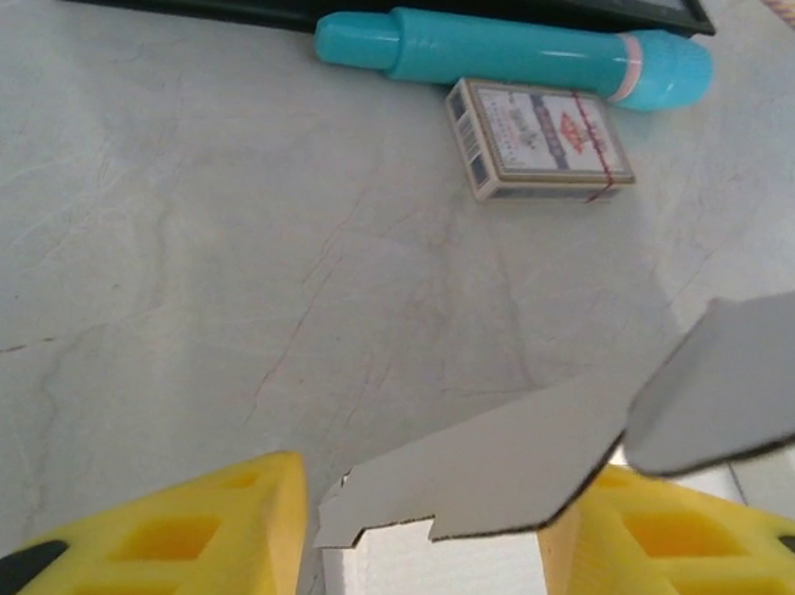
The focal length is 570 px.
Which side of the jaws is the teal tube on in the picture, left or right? Right.
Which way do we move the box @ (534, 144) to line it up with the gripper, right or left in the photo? Left.
